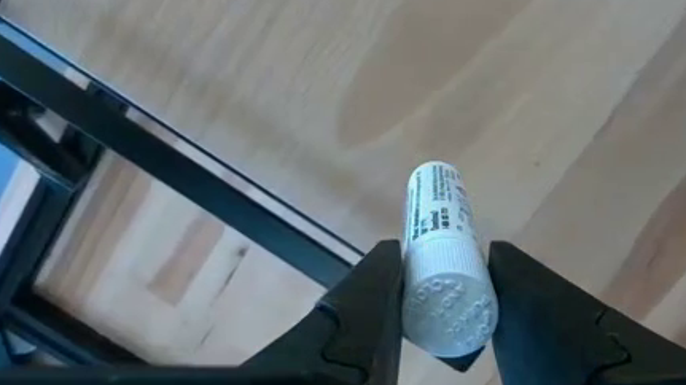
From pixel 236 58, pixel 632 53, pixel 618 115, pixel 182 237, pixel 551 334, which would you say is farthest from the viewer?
pixel 182 237

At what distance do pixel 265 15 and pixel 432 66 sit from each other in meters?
0.058

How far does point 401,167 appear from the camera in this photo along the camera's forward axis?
0.180 meters

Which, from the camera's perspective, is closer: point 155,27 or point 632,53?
point 632,53

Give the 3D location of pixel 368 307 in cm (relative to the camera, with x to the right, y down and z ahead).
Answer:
(0.4, 1.6, 7.4)

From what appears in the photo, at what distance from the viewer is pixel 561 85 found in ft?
0.535

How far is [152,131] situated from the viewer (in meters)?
0.192

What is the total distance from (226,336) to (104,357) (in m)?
0.086

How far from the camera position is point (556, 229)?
0.327 metres

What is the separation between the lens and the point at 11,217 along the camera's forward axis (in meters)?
0.372

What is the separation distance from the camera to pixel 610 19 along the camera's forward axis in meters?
0.155

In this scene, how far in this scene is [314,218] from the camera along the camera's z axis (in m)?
0.190

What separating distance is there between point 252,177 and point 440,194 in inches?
3.48

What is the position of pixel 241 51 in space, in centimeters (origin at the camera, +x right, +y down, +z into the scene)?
(-3.4, -4.8, 17.9)

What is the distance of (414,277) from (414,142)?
9.2 cm

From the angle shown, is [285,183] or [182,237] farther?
[182,237]

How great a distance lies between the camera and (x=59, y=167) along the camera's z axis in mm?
335
